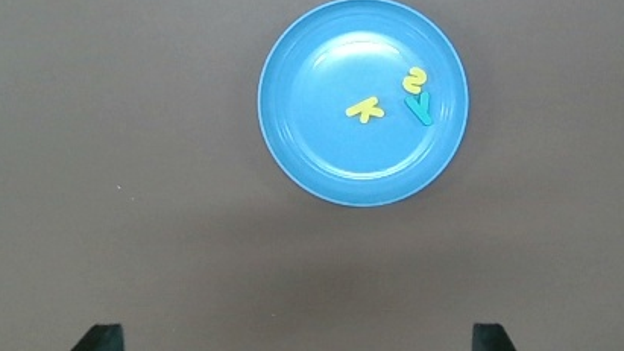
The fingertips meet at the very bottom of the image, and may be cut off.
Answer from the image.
(1) Is the blue plate seen at 365,81 sitting left or right of the fingertips?
Solution: right
(2) How far should I advance the hand so its fingertips are level with the blue plate seen at 365,81?
Solution: 16.1 inches
(3) how much up/down does the arm need to go, in the gripper frame, to face the blue plate seen at 365,81 straight on
Solution: up: 2.3 inches
